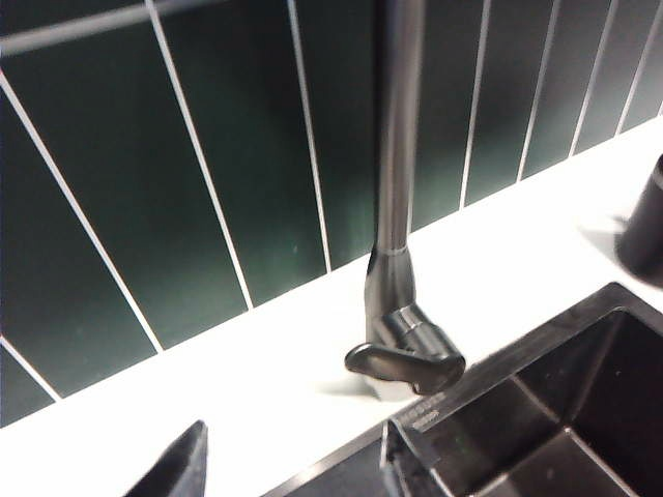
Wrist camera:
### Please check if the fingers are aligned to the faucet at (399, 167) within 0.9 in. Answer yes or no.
no

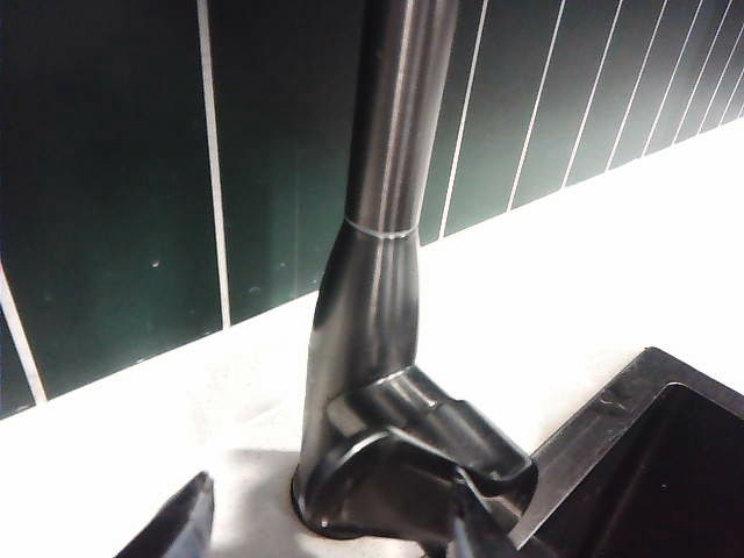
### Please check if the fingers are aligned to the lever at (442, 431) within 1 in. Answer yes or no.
no

